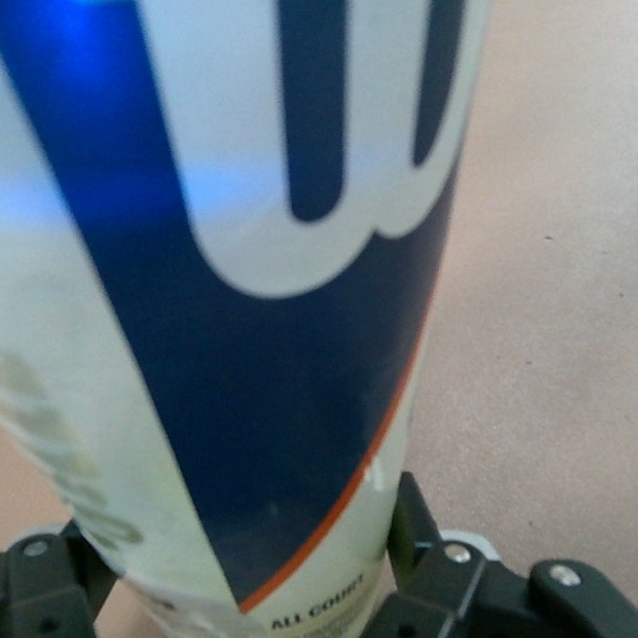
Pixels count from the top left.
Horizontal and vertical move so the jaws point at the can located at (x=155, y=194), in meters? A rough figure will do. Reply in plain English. Approximately 0.00 m left and 0.08 m up.
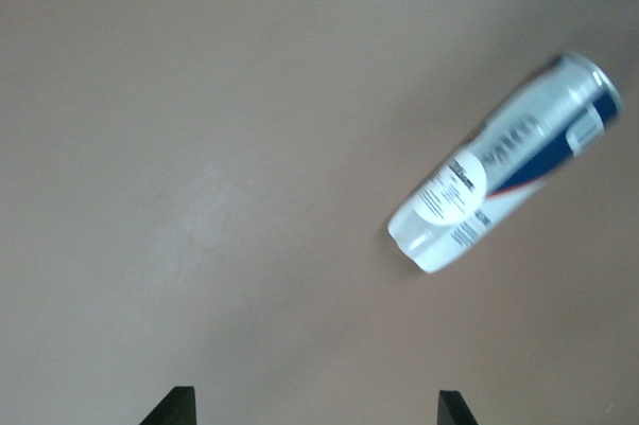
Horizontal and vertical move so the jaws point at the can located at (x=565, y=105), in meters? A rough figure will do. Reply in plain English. Approximately 0.19 m right and 0.17 m up.
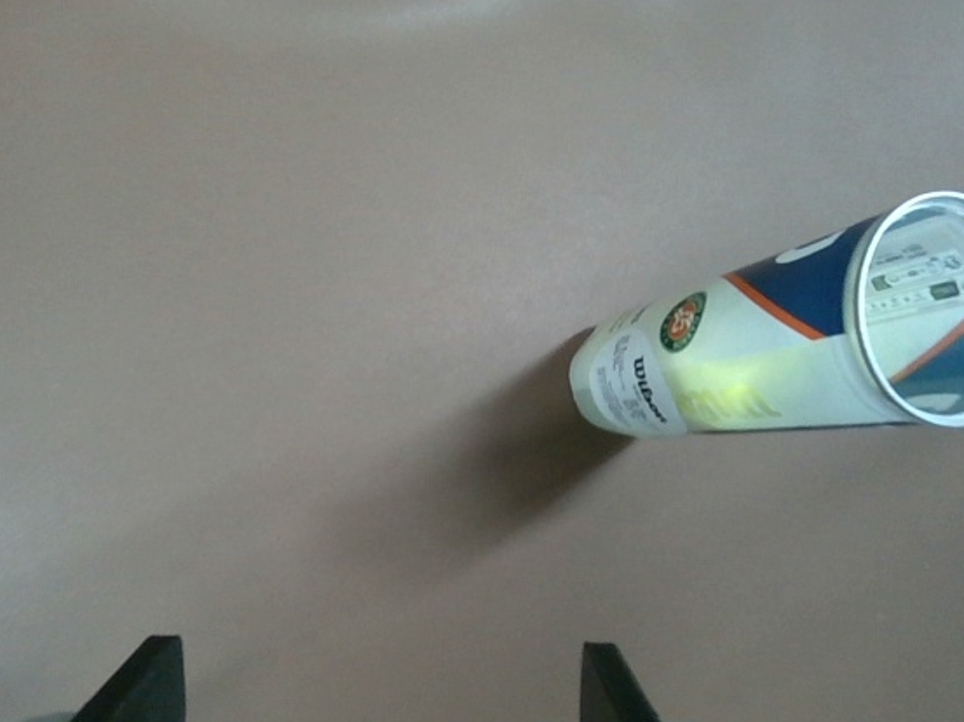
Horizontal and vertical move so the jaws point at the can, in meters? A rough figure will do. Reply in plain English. Approximately 0.14 m right and 0.09 m up.
